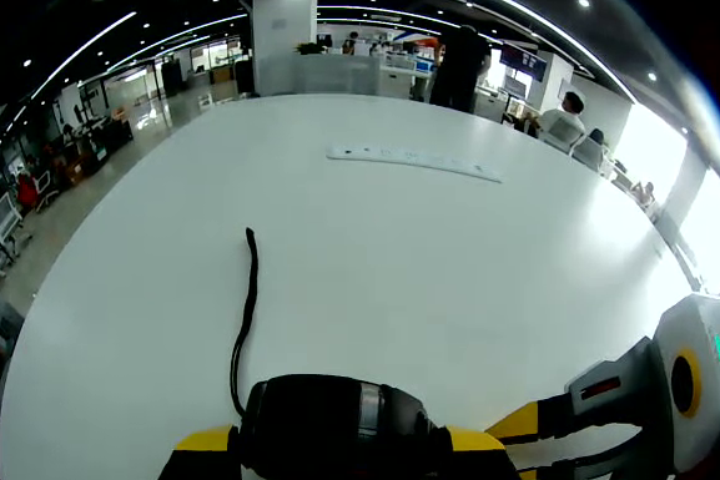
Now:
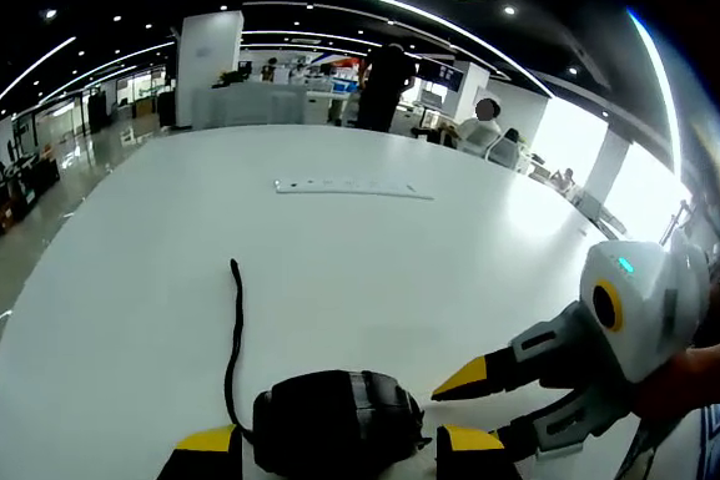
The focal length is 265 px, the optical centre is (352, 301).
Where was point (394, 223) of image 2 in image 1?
[454, 206]
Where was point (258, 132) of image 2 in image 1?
[326, 101]
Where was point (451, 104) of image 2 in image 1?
[535, 94]
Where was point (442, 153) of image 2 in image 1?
[518, 139]
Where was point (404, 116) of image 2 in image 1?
[488, 101]
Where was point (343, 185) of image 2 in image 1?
[404, 159]
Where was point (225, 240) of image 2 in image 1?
[261, 206]
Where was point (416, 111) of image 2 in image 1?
[500, 97]
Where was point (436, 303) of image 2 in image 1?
[481, 307]
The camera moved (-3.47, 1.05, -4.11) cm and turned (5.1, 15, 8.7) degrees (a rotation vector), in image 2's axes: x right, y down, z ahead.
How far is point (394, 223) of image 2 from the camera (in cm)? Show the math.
In image 1: (454, 206)
Lens distortion: too large to triangulate
Depth ≈ 37.6 cm
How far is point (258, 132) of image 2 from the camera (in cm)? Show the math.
In image 1: (326, 101)
Lens distortion: too large to triangulate
Depth ≈ 64.7 cm
